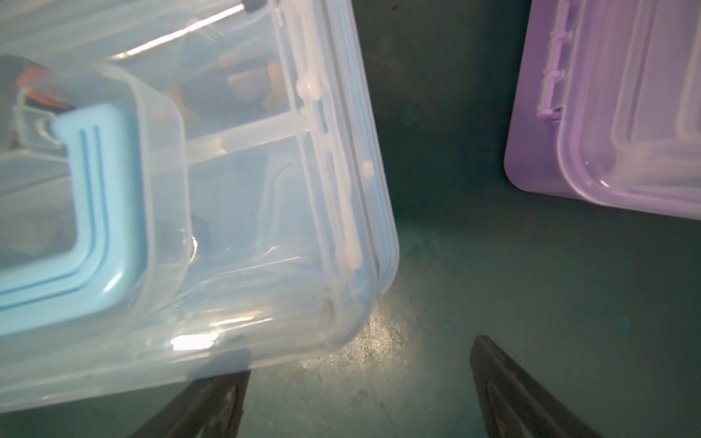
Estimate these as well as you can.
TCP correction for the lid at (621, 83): 11.2 centimetres to the right and 8.9 centimetres up
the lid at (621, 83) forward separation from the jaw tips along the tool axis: 5.3 centimetres
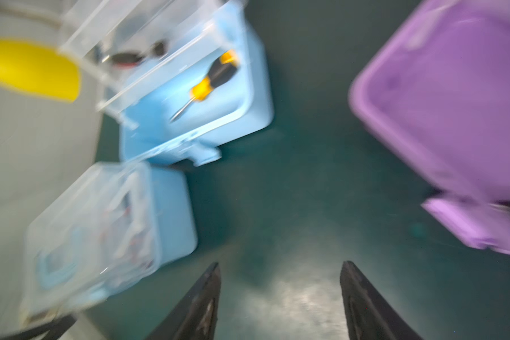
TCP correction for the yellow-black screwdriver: 8.3 centimetres to the left and 8.4 centimetres up
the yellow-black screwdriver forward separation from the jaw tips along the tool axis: 28.0 centimetres
